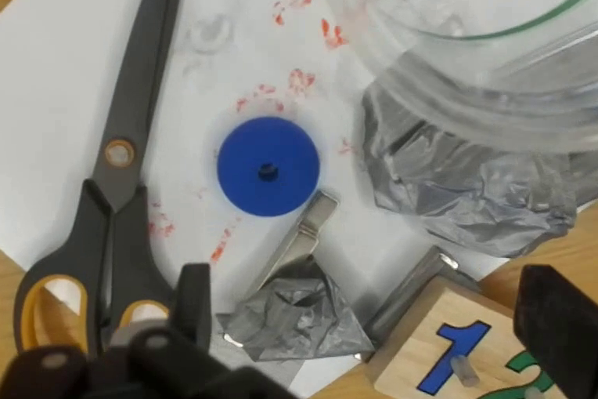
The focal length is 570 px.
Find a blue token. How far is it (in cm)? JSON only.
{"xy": [268, 194], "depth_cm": 21.1}
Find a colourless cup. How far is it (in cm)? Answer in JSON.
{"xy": [537, 77], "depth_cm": 20.2}
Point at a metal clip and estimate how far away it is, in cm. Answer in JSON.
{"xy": [302, 233], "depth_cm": 22.1}
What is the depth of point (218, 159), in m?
0.209
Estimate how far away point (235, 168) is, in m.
0.208
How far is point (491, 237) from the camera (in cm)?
22.1
